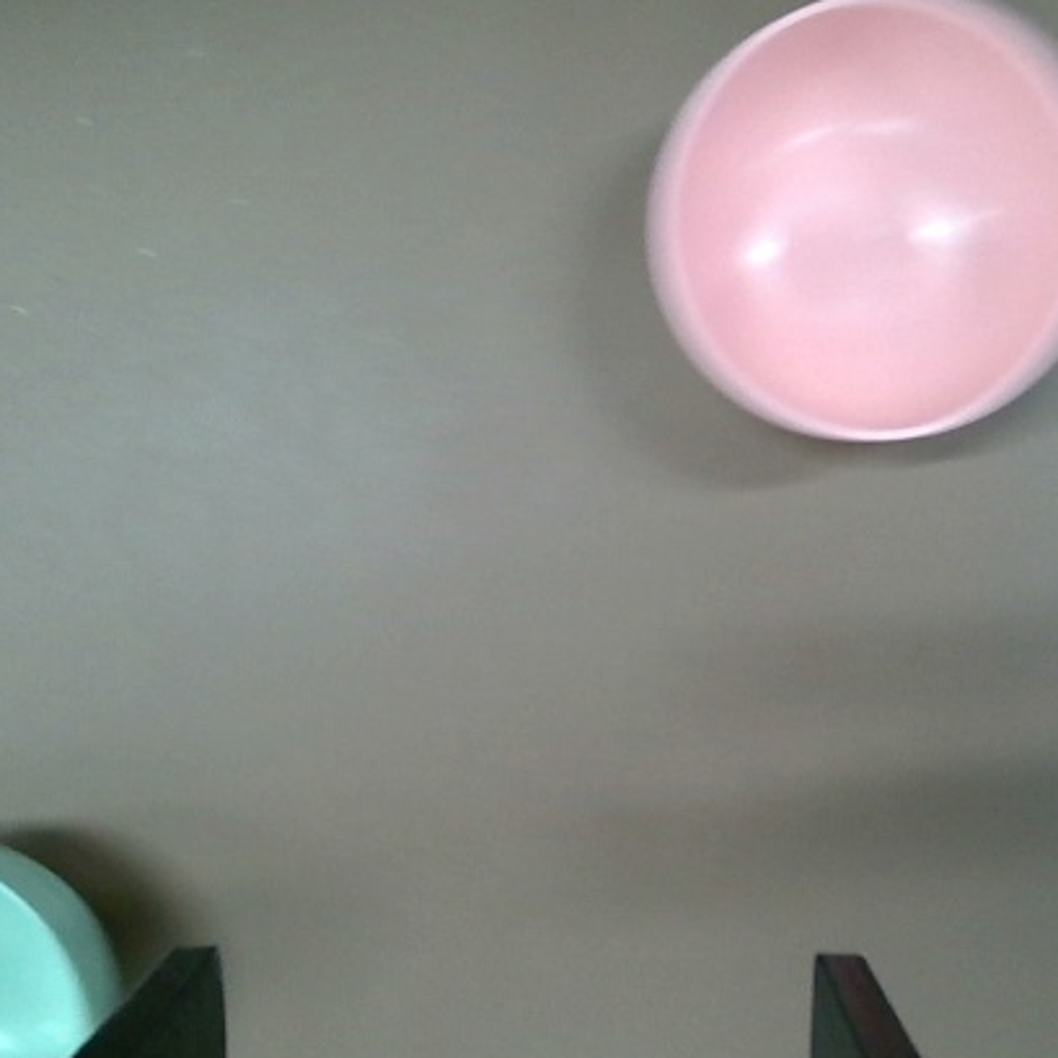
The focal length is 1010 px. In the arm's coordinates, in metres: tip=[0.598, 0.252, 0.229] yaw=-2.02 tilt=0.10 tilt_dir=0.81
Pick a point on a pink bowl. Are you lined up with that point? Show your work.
Pink bowl: at (883, 226)
Spot straight below the gripper: (616, 716)
Offset right in the image: about 0.096 m
Offset up in the image: about 0.178 m
Image right, in the arm's axes = (cos(yaw), sin(yaw)) = (cos(-2.02), sin(-2.02)) = (-0.434, -0.901)
Image up, in the arm's axes = (-sin(yaw), cos(yaw)) = (0.901, -0.434)
Move = offset right * image right + offset up * image up = 0.096 * (-0.434, -0.901) + 0.178 * (0.901, -0.434) = (0.119, -0.164) m
New position = tip + move = (0.598, 0.252) + (0.119, -0.164) = (0.717, 0.088) m
Length of the move = sqrt(0.119^2 + (-0.164)^2) = 0.203 m
Lined up (within 0.02 m)? 0.203 >= 0.02, so no
